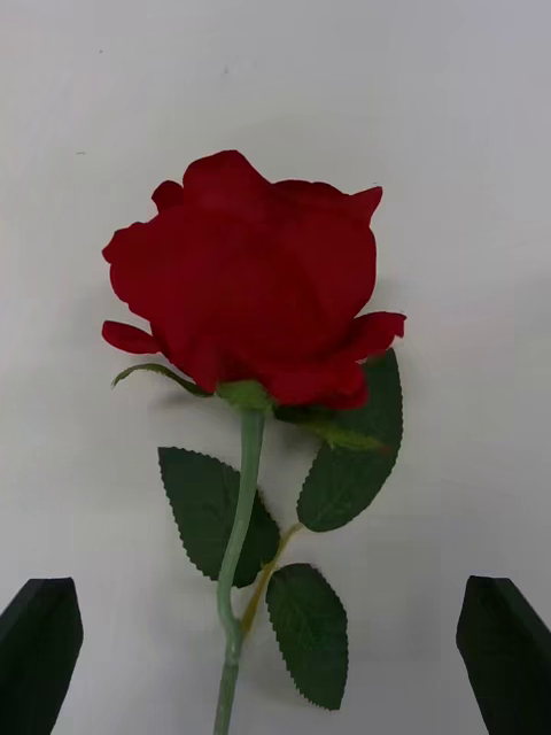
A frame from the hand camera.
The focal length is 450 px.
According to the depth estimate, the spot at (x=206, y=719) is 167 mm from the camera.
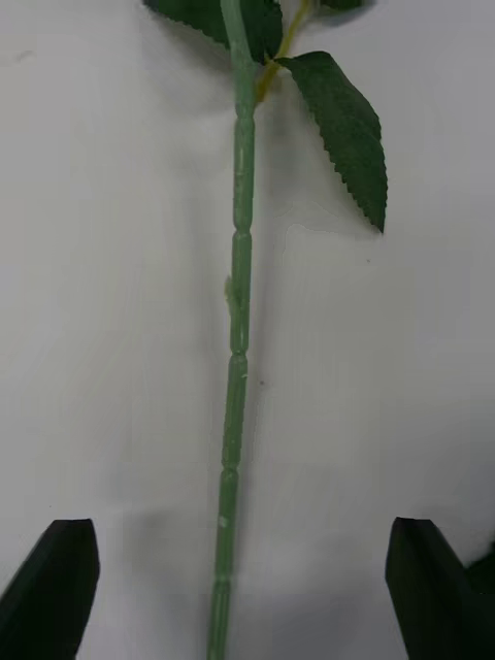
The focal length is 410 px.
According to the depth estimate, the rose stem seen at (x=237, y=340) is 124 mm from the camera.
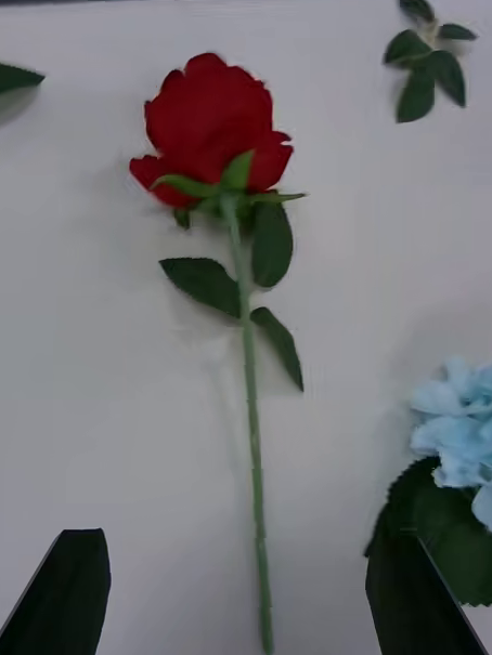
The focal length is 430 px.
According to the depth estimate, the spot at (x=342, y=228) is 314 mm from the camera.
